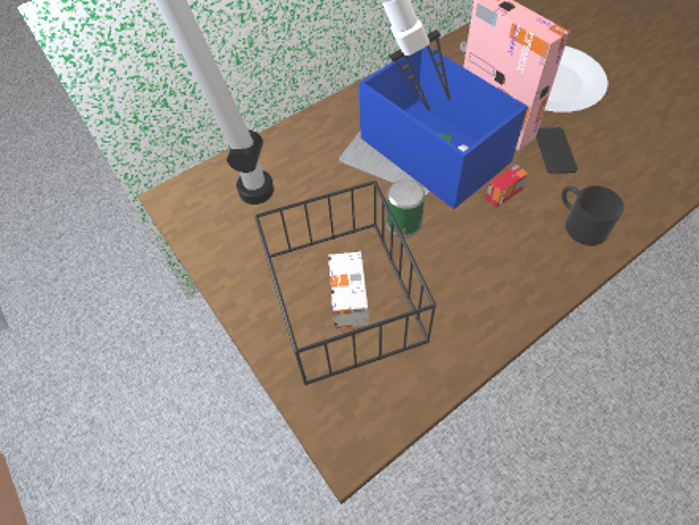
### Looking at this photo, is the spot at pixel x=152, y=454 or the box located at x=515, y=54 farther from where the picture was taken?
the spot at pixel x=152, y=454

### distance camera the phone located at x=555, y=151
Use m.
approx. 1.26 m

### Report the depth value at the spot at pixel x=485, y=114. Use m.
approx. 1.21 m

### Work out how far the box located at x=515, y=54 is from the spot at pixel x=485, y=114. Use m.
approx. 0.15 m

